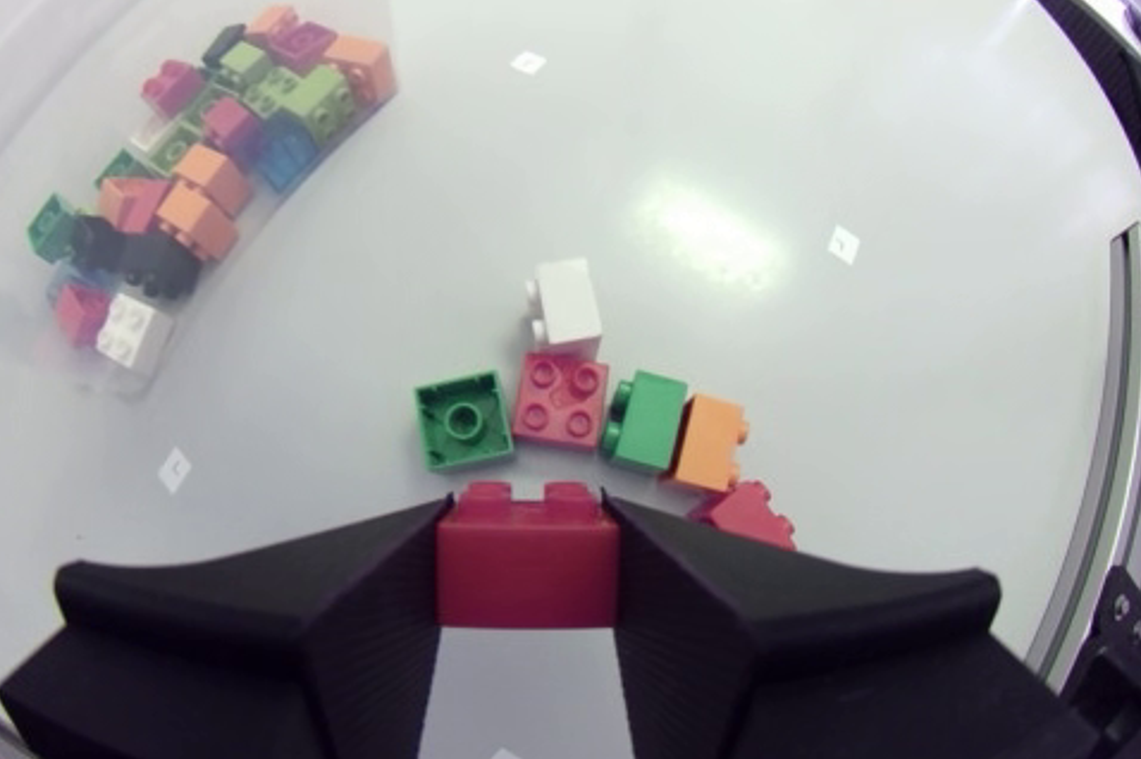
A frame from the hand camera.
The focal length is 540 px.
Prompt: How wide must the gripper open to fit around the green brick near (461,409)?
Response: about 1.3 inches

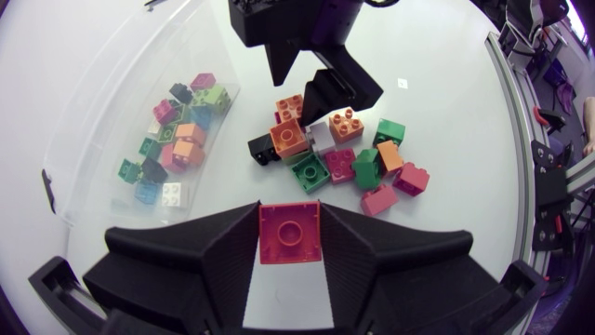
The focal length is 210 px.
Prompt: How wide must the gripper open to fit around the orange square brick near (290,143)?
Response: about 1.3 inches

